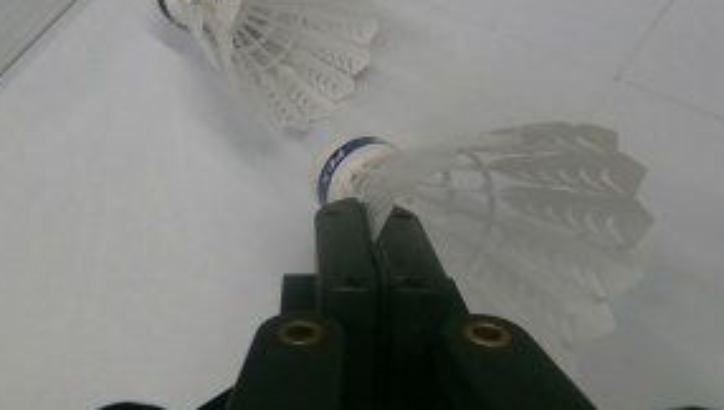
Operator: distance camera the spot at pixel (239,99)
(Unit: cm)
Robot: 23
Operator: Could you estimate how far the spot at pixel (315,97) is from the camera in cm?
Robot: 22
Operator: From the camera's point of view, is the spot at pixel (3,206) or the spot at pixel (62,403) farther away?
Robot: spot at pixel (3,206)
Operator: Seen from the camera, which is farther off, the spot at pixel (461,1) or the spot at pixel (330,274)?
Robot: spot at pixel (461,1)
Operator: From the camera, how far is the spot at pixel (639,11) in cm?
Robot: 21
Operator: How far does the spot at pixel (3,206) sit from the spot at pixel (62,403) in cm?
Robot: 9
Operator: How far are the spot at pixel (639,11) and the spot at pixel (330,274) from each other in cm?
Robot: 19
